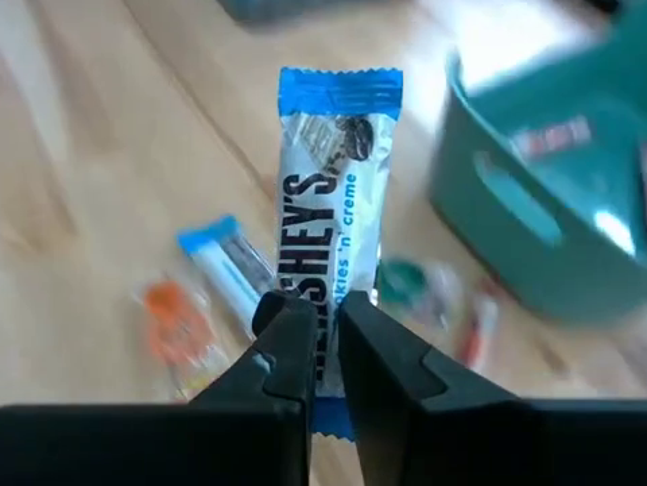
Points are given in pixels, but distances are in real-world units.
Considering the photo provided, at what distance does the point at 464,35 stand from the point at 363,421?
1.158 feet

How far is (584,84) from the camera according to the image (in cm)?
30.3

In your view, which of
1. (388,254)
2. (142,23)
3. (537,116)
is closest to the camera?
(388,254)

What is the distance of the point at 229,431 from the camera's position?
0.034 meters

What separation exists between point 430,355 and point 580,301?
6.16 inches

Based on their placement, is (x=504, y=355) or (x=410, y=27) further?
(x=410, y=27)

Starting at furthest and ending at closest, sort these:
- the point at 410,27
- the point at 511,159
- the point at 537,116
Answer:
the point at 410,27, the point at 537,116, the point at 511,159

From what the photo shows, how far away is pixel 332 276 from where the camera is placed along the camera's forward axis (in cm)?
10.5

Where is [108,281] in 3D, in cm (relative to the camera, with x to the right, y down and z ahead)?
(-10.9, 1.9, 21.5)

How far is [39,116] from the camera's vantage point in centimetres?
26.8

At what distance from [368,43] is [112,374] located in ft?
0.946

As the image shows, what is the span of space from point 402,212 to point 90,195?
0.178 meters

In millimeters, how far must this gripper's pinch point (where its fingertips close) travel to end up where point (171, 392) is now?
119

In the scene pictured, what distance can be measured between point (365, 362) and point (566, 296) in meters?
0.156

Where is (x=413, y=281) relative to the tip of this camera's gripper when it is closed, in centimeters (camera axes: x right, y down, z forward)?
(4.2, 0.2, 11.6)

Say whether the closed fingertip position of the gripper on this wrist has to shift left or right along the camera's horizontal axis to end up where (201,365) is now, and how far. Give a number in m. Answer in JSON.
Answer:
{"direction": "left", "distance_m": 0.059}

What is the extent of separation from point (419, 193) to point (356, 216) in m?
0.168

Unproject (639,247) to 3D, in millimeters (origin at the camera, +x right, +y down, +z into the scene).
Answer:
(176, 3, 256)

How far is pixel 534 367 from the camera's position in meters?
0.217

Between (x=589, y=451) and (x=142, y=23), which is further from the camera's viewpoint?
(x=142, y=23)

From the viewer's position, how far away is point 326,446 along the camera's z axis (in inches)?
7.39

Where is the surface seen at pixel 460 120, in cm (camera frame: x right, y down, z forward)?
(6.1, -5.4, 20.0)

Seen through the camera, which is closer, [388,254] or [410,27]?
[388,254]

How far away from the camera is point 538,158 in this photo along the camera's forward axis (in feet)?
0.932

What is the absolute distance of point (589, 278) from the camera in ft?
0.599

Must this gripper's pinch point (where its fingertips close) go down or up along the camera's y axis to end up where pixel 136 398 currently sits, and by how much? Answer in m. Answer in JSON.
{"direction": "down", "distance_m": 0.051}

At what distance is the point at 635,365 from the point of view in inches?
8.79
